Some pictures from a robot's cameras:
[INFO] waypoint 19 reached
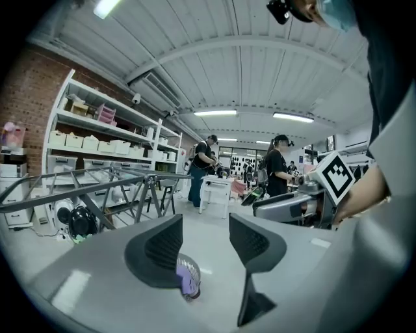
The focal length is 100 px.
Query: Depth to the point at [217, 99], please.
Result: 2.40 m
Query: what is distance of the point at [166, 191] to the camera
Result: 1.37 m
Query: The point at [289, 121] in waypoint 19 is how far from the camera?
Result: 2.56 m
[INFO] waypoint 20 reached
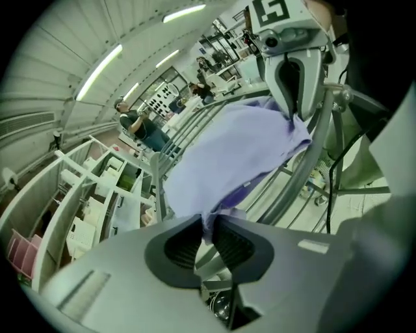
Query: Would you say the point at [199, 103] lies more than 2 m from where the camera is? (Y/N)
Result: N
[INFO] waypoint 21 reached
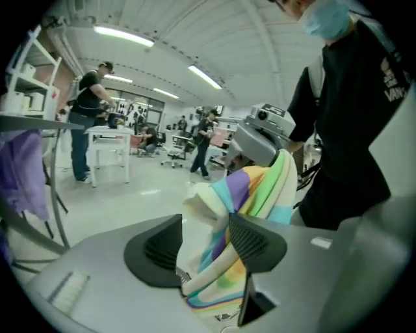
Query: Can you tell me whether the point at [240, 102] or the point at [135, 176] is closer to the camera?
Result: the point at [135, 176]
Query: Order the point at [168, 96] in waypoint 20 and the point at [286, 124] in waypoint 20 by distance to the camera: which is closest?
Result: the point at [286, 124] in waypoint 20
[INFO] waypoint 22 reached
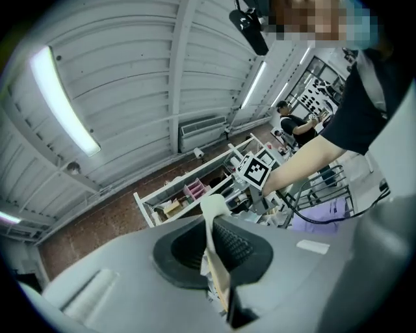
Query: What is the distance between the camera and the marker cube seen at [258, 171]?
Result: 0.22 m
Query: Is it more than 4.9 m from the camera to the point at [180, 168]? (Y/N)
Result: N
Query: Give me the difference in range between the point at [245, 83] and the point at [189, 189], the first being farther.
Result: 0.46 m
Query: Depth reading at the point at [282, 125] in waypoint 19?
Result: 3.00 m
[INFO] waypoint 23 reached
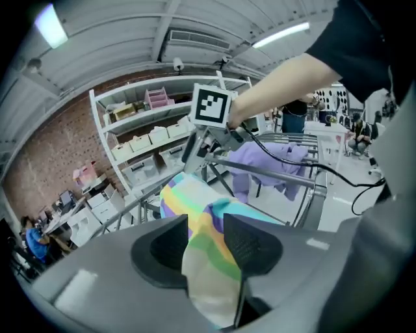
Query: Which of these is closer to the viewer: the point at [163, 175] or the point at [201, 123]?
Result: the point at [201, 123]
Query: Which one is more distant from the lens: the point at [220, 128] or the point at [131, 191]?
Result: the point at [131, 191]
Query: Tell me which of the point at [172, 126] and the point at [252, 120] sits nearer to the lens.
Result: the point at [172, 126]
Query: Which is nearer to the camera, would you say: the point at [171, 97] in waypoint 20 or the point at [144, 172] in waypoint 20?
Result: the point at [144, 172] in waypoint 20
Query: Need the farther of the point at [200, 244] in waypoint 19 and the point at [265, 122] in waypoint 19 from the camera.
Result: the point at [265, 122] in waypoint 19
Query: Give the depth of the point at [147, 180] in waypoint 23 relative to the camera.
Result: 1.17 m
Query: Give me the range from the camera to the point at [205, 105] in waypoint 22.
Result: 1.90 m
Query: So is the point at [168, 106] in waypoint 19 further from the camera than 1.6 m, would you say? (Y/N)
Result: Y
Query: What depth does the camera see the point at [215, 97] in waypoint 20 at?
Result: 3.29 m
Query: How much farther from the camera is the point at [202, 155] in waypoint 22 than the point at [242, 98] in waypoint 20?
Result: 1.58 m
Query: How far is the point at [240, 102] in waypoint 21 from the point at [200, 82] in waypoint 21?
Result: 1.93 m
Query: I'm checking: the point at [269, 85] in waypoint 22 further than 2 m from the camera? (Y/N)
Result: Y
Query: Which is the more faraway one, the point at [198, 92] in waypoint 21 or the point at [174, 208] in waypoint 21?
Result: the point at [198, 92] in waypoint 21
